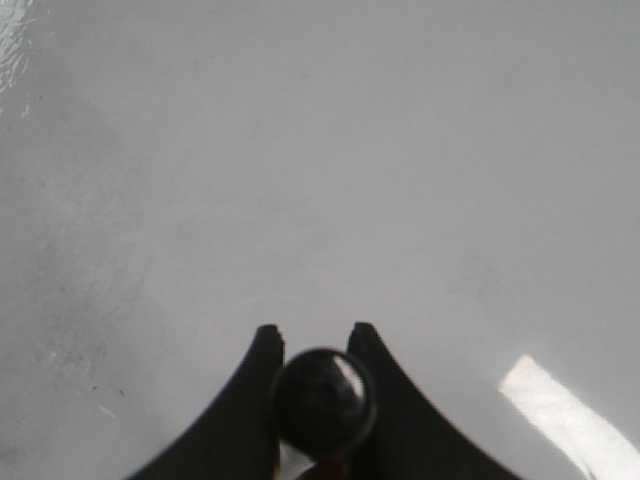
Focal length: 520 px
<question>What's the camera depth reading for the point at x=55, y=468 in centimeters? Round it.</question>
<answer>21 centimeters.</answer>
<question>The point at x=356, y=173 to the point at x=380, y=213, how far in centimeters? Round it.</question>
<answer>3 centimeters.</answer>
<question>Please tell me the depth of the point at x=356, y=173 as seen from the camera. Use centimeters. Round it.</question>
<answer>28 centimeters.</answer>
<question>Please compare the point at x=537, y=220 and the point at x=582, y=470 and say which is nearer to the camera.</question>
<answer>The point at x=582, y=470.</answer>
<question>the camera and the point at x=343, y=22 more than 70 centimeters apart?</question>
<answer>Nope.</answer>
